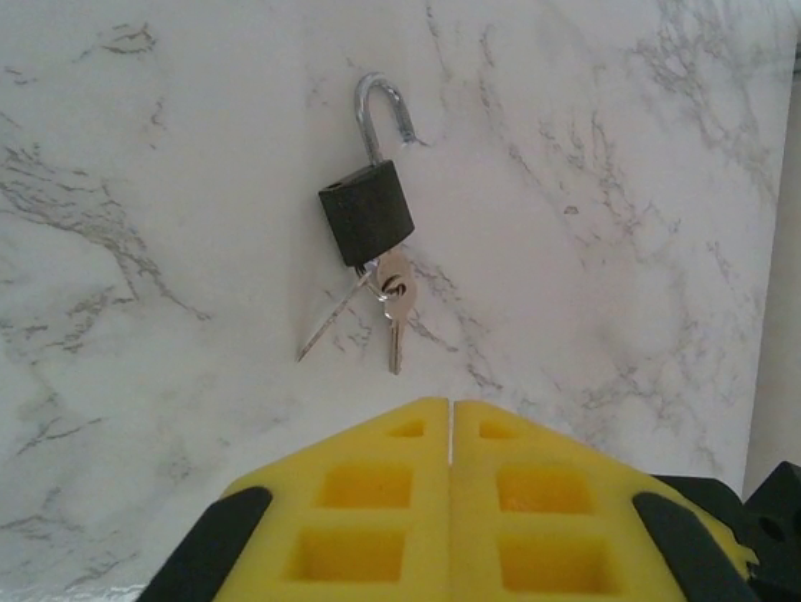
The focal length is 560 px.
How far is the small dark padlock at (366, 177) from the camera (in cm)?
20.4
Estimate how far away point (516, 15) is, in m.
0.270
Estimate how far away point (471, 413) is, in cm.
8.5
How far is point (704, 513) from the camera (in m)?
0.118
